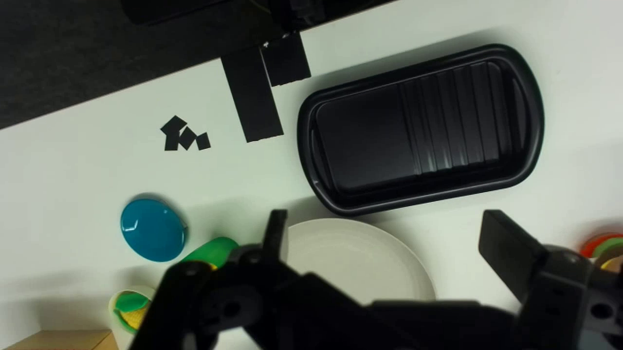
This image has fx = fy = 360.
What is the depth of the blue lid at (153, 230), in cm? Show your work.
Actual size: about 9.8 cm
Edges: (126, 206), (179, 253)
Apparent size = sqrt((179 - 126)^2 + (253 - 206)^2) = 71 px
Depth = focal length * actual size / apparent size = 360 * 9.8 / 71 = 49.7 cm
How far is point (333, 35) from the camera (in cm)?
39.5
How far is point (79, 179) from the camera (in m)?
0.505
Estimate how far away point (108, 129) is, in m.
0.473
